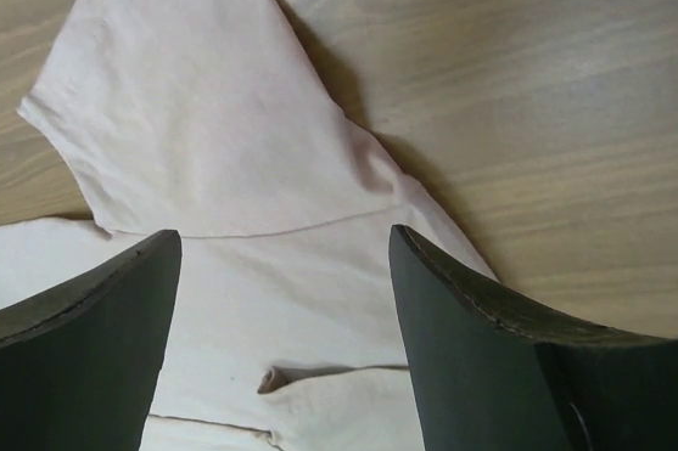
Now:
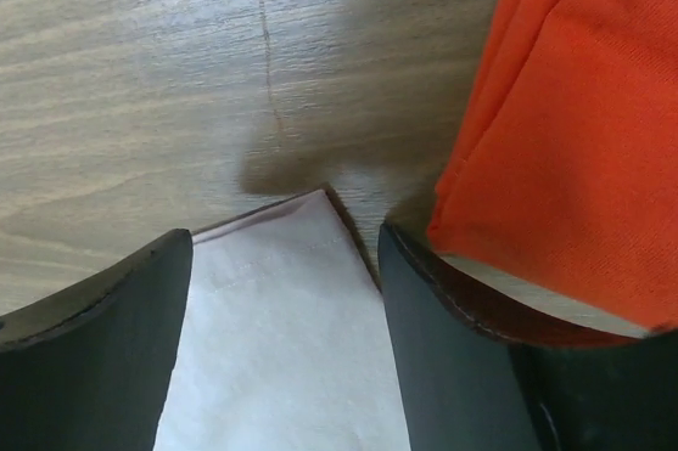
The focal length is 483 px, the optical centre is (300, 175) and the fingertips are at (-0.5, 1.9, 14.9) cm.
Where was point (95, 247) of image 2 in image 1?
[49, 13]
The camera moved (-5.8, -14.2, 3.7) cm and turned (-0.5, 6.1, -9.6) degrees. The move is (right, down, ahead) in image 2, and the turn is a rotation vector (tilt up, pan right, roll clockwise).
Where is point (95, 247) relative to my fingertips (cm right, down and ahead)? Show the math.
Same point in image 1: (49, 13)
Lens distortion: small
Without the rotation = (49, 13) rotated by (0.5, -6.1, 9.6) degrees = (13, -48)
Shift in y = -48 − 247 = -295 px
Pixels from centre = -48 − 175 = -223 px
Depth = (focal length × move down − pixels from centre × move ahead) ÷ shift = (483 × (-14.2) − (-223) × 3.7) ÷ (-295) = (-6858.6 − (-825.1)) ÷ (-295) = -6033.5 ÷ (-295) = 20.5 cm
Right of the camera = (x − centre x) × depth ÷ focal length = (95 − 300) × 20.5 ÷ 483 = -8.7 cm
Down from the camera = (y − centre y) × depth ÷ focal length = (247 − 175) × 20.5 ÷ 483 = 3.1 cm
Offset = (right, down, depth) − fingertips = (-8.7, 3.1, 20.5) − (-0.5, 1.9, 14.9) = (-8.2, 1.2, 5.6) cm
Between the fingers? no
